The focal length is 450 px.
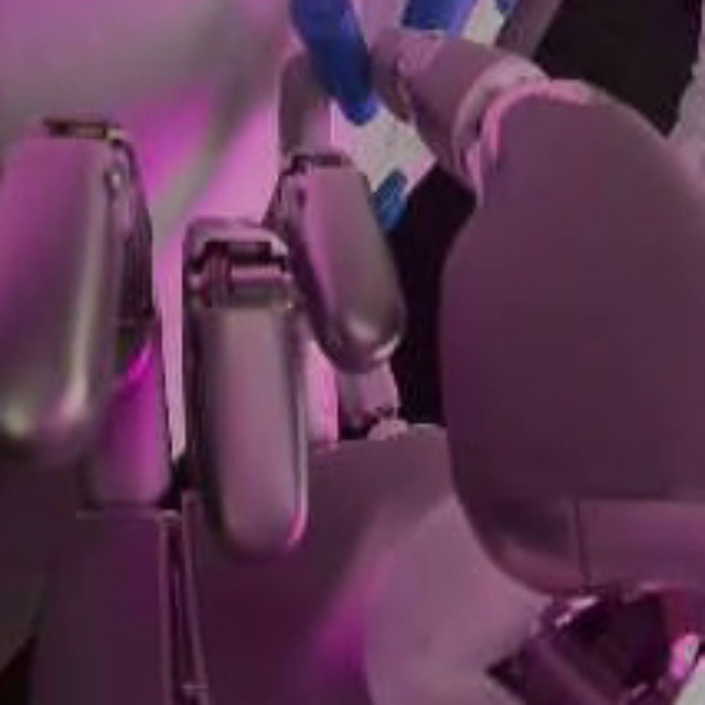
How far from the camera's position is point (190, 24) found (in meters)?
0.088

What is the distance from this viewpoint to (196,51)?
96 millimetres

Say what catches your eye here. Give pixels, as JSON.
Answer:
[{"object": "short blue pin", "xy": [329, 44]}]

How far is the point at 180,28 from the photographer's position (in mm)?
86

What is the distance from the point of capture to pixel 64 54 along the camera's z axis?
0.224 feet

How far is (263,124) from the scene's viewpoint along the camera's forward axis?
142 millimetres

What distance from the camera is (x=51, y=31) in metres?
0.063

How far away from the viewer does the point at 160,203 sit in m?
0.127

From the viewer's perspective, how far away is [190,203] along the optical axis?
140mm

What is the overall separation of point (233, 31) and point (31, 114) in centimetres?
5.4

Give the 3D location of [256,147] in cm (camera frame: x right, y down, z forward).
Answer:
(-3.5, -5.6, 14.9)

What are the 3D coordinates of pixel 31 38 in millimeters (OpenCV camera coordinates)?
(-60, -39, 60)
